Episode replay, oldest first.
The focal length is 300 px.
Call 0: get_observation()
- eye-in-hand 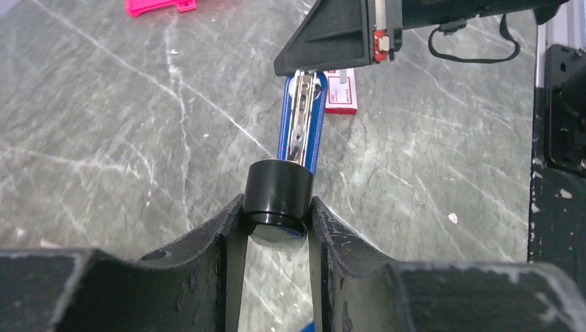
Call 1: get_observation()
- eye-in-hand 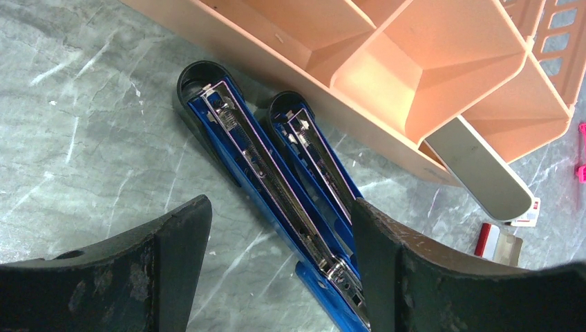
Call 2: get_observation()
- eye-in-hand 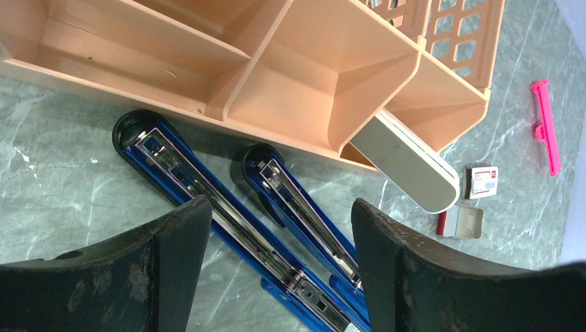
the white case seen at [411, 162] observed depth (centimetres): 19.7
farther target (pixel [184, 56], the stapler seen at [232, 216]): stapler seen at [232, 216]
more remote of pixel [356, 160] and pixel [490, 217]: pixel [490, 217]
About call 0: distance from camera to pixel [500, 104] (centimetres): 36.3
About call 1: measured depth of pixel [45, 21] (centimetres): 12.2
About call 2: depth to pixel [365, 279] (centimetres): 12.0
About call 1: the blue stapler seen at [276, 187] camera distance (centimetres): 16.5
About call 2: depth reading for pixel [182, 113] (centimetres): 13.6
